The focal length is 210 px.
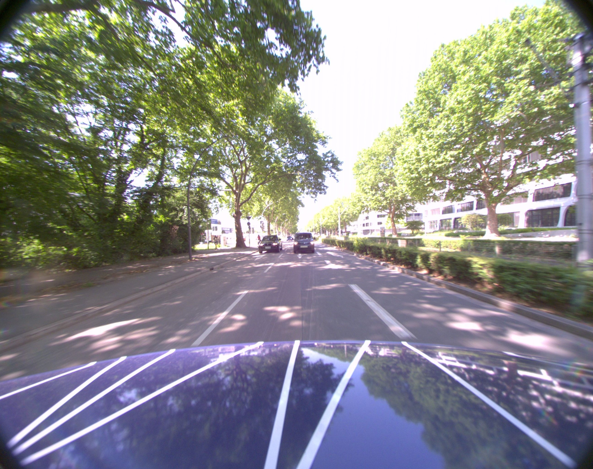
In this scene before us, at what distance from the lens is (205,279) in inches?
348

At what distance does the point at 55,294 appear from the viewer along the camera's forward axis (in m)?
6.25

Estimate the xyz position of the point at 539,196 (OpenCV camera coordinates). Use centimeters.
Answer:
(4149, -688, 3567)

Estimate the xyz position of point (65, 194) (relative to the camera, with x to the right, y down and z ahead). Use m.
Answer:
(-10.42, -1.92, 9.35)

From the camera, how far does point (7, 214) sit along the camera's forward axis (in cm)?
909

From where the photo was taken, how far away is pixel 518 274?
170 inches

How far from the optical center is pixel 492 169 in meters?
25.4

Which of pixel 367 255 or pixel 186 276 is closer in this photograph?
pixel 186 276

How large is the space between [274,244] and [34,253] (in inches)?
544

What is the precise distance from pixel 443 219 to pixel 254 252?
61.1 meters

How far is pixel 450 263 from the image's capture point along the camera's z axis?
6.32 m

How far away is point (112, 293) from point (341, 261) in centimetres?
1019

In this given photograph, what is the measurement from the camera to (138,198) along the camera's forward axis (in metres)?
12.8

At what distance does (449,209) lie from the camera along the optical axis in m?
57.1

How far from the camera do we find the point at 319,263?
11510 mm

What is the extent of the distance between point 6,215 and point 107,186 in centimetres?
586

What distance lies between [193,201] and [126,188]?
7.59 m

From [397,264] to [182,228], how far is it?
17.7m

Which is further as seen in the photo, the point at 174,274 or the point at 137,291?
the point at 174,274

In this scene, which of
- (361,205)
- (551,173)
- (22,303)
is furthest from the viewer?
(361,205)

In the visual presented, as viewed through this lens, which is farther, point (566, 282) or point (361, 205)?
point (361, 205)

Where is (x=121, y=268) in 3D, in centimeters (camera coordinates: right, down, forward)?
(-993, 176, 1173)

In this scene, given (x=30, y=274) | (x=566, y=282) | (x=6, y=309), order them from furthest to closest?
1. (x=30, y=274)
2. (x=6, y=309)
3. (x=566, y=282)
